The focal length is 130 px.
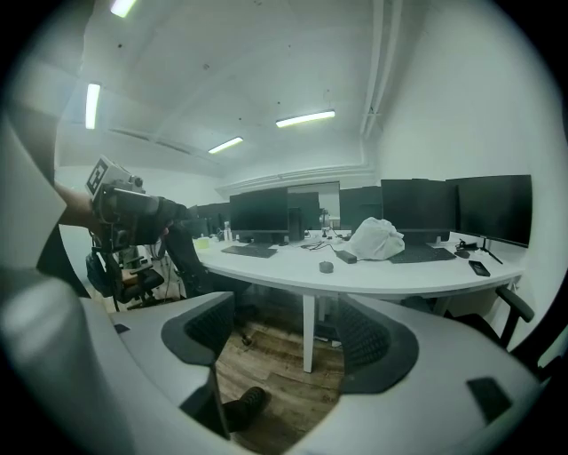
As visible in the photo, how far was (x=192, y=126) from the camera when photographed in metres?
2.663

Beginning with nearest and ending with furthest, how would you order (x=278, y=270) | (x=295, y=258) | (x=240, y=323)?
(x=278, y=270), (x=295, y=258), (x=240, y=323)

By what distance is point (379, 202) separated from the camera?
93.2 cm

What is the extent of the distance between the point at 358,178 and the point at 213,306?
4126 mm

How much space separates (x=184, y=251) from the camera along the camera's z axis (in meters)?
0.675

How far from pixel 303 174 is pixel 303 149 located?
0.730m

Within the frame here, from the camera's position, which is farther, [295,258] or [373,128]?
[373,128]

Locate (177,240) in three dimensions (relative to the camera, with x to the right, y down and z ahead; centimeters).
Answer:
(-60.5, 6.8, 64.0)

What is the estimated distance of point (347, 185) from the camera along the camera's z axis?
351.1cm

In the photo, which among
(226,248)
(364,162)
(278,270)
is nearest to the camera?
(278,270)

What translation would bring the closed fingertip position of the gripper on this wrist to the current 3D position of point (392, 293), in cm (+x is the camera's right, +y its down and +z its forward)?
(38.0, 17.2, 25.4)

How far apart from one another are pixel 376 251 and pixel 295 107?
3.470m

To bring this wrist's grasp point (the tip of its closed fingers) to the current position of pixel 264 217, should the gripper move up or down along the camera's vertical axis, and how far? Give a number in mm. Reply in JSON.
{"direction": "up", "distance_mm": 137}

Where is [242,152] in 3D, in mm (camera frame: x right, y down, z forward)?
(-1474, -2673, 4223)

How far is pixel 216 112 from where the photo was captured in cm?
241.2

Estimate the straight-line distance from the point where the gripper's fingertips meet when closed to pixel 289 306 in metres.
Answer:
1.453

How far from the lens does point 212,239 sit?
1.403 m

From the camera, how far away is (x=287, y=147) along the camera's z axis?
11.906 ft

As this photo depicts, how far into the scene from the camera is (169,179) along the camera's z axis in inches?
118.00

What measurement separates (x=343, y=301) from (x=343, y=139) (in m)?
4.094

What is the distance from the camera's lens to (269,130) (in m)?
3.304

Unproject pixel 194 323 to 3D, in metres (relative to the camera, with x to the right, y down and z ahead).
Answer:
(-0.043, 0.046, 0.049)

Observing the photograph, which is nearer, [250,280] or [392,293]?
[392,293]

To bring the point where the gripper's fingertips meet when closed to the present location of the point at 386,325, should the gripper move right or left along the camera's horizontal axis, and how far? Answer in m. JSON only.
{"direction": "right", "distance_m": 0.050}

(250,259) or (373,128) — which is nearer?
(250,259)

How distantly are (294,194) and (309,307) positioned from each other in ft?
3.183

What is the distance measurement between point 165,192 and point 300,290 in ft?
14.012
